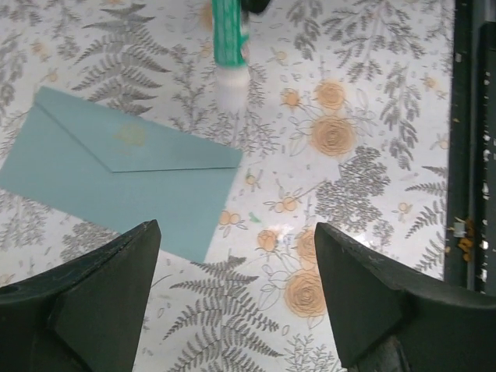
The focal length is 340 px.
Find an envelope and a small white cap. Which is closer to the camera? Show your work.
Envelope: at (100, 163), depth ≈ 32.2 cm
Small white cap: at (233, 77), depth ≈ 19.0 cm
Depths: 19.0 < 32.2
Closer: small white cap
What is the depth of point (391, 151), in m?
0.312
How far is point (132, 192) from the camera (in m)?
0.315
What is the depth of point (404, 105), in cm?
32.1
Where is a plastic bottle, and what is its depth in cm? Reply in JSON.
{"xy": [231, 16], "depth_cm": 16.4}
